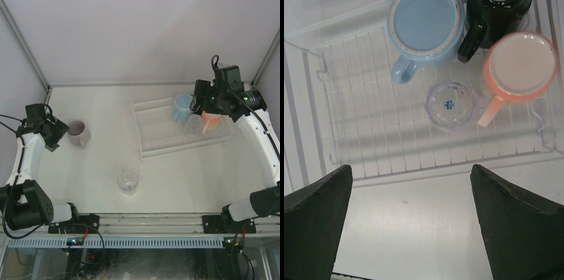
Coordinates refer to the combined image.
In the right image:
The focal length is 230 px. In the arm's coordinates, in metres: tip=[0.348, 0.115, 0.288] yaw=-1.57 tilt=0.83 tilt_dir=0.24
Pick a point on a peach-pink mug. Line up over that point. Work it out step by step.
Peach-pink mug: at (522, 61)
Spot straight below the gripper: (450, 135)
Error right in the image ≈ 0.093 m
Error up in the image ≈ 0.098 m
Image right, in the arm's axes = (cos(yaw), sin(yaw)) = (cos(-1.57), sin(-1.57)) = (0.001, -1.000)
Image up, in the arm's axes = (-sin(yaw), cos(yaw)) = (1.000, 0.001)
Move = error right · image right + error up · image up = 0.093 · (0.001, -1.000) + 0.098 · (1.000, 0.001) = (0.098, -0.093) m
Target = tip + move = (0.348, 0.115) + (0.098, -0.093) = (0.446, 0.022) m
Distance to move = √(0.098² + (-0.093)²) = 0.135 m
Lined up to begin with (within 0.02 m)? 0.135 ≥ 0.02, so no
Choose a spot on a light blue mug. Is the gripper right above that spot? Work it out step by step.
Light blue mug: at (423, 26)
Spot straight below the gripper: (450, 135)
Error right in the image ≈ -0.026 m
Error up in the image ≈ 0.148 m
Image right, in the arm's axes = (cos(yaw), sin(yaw)) = (cos(-1.57), sin(-1.57)) = (0.001, -1.000)
Image up, in the arm's axes = (-sin(yaw), cos(yaw)) = (1.000, 0.001)
Move = error right · image right + error up · image up = -0.026 · (0.001, -1.000) + 0.148 · (1.000, 0.001) = (0.148, 0.026) m
Target = tip + move = (0.348, 0.115) + (0.148, 0.026) = (0.496, 0.141) m
Distance to move = √(0.148² + 0.026²) = 0.150 m
Lined up (within 0.02 m)? 0.150 ≥ 0.02, so no
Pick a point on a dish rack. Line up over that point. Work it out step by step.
Dish rack: at (343, 116)
Spot straight below the gripper: (450, 135)
Error right in the image ≈ -0.220 m
Error up in the image ≈ 0.035 m
Image right, in the arm's axes = (cos(yaw), sin(yaw)) = (cos(-1.57), sin(-1.57)) = (0.001, -1.000)
Image up, in the arm's axes = (-sin(yaw), cos(yaw)) = (1.000, 0.001)
Move = error right · image right + error up · image up = -0.220 · (0.001, -1.000) + 0.035 · (1.000, 0.001) = (0.035, 0.220) m
Target = tip + move = (0.348, 0.115) + (0.035, 0.220) = (0.383, 0.335) m
Distance to move = √(0.035² + 0.220²) = 0.223 m
Lined up to begin with (within 0.02 m)? 0.223 ≥ 0.02, so no
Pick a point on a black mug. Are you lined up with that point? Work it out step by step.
Black mug: at (488, 17)
Spot straight below the gripper: (450, 135)
Error right in the image ≈ 0.054 m
Error up in the image ≈ 0.150 m
Image right, in the arm's axes = (cos(yaw), sin(yaw)) = (cos(-1.57), sin(-1.57)) = (0.001, -1.000)
Image up, in the arm's axes = (-sin(yaw), cos(yaw)) = (1.000, 0.001)
Move = error right · image right + error up · image up = 0.054 · (0.001, -1.000) + 0.150 · (1.000, 0.001) = (0.150, -0.054) m
Target = tip + move = (0.348, 0.115) + (0.150, -0.054) = (0.498, 0.061) m
Distance to move = √(0.150² + (-0.054)²) = 0.159 m
Lined up (within 0.02 m)? 0.159 ≥ 0.02, so no
